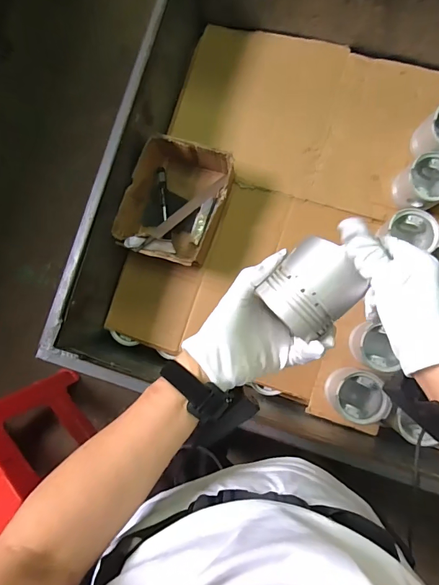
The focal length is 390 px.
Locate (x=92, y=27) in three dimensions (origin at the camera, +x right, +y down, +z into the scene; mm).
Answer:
(-523, -1094, 1621)

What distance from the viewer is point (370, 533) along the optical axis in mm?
329

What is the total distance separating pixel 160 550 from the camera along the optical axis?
0.323 m

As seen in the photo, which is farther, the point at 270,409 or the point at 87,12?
the point at 87,12

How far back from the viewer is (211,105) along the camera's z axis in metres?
0.795

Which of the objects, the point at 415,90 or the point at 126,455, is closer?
the point at 126,455

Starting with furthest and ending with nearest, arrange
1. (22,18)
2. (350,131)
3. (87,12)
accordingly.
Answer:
(87,12) > (22,18) > (350,131)

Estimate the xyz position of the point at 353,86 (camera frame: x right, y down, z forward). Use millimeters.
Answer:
(262, -402, 765)

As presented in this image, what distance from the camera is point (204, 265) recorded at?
30.70 inches

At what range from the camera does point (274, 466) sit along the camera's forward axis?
1.397 feet

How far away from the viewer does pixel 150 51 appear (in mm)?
657

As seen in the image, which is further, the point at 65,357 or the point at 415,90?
the point at 415,90

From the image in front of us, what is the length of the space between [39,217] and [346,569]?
5.304 ft

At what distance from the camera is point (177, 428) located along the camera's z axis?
365 mm

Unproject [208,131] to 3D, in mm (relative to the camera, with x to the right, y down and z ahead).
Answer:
(-23, -325, 789)

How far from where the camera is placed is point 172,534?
332 millimetres

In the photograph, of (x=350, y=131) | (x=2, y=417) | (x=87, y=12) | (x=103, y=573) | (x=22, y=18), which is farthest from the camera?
(x=87, y=12)

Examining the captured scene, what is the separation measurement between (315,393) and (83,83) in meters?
1.631

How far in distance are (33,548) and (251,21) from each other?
2.920 feet

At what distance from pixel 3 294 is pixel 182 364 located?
1.443m

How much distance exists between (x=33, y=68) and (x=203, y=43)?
1.052 m

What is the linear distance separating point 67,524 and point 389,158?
753 mm

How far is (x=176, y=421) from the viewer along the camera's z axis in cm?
36.5
